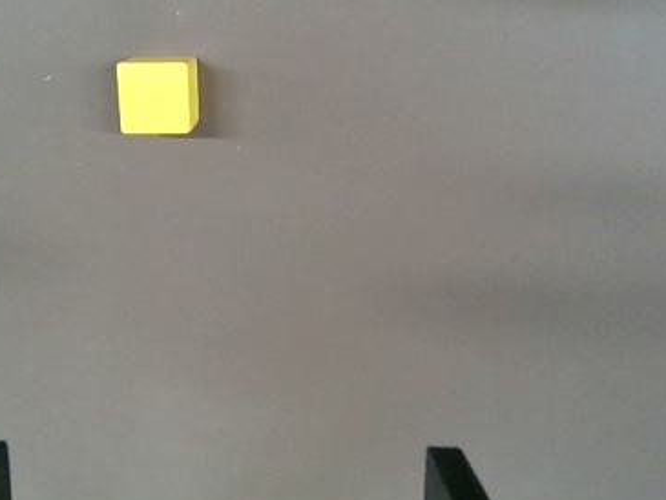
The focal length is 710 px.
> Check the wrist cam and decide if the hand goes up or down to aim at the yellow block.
up
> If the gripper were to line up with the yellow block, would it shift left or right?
left
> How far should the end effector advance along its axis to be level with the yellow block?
33.9 centimetres
